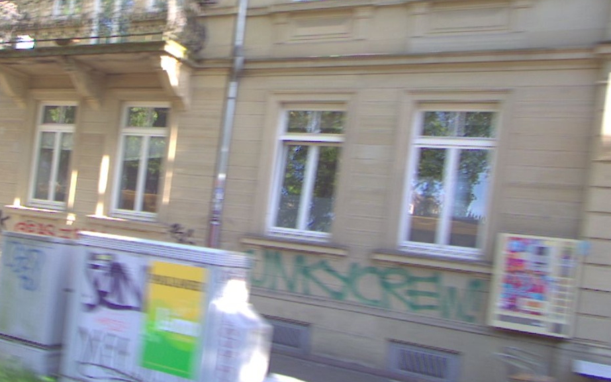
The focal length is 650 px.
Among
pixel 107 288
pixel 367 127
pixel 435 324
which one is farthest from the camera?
pixel 367 127

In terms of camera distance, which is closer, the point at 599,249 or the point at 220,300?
the point at 220,300

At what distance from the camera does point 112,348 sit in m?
5.12

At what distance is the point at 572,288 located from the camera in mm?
8183

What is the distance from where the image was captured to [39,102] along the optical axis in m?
11.9

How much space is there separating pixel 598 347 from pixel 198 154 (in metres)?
5.96

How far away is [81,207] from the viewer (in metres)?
11.1

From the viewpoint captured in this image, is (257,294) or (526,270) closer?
(526,270)

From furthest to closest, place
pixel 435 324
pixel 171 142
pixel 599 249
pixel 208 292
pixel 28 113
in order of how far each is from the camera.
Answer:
pixel 28 113 → pixel 171 142 → pixel 435 324 → pixel 599 249 → pixel 208 292

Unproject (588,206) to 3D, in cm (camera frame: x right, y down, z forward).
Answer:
(323, 21, 842)

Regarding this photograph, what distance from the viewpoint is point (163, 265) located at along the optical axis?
5.05 metres

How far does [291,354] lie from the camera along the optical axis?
9.39m

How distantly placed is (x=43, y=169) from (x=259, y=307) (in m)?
5.54

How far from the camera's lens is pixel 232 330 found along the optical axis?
4.80 metres

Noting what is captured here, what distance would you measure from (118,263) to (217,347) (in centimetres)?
110

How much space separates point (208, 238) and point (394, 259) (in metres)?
2.88

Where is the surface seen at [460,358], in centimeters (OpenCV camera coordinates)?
(194, 207, 871)

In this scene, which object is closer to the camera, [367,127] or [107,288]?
[107,288]

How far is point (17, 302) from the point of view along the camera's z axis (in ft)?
19.0

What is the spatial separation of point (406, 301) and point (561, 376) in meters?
1.96

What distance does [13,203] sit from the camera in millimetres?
11710

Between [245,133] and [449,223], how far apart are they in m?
3.25

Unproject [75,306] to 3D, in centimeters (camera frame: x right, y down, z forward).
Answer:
(-195, 94, 530)
